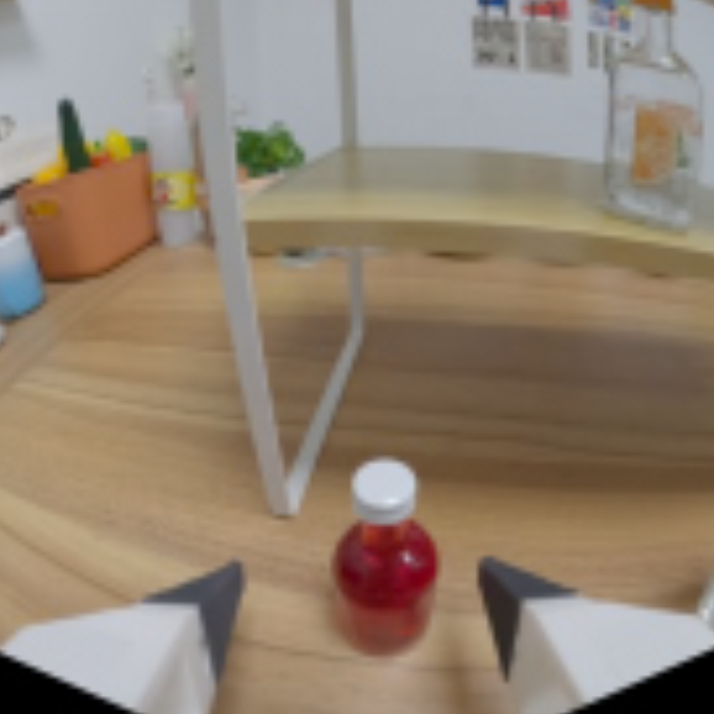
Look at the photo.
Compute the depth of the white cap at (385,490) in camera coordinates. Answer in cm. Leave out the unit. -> 12.4
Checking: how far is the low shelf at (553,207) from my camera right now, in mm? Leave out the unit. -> 151
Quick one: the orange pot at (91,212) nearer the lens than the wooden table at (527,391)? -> no
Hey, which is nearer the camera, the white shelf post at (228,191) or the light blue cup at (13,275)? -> white shelf post
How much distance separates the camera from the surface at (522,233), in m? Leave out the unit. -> 0.130
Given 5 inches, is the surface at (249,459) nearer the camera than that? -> no
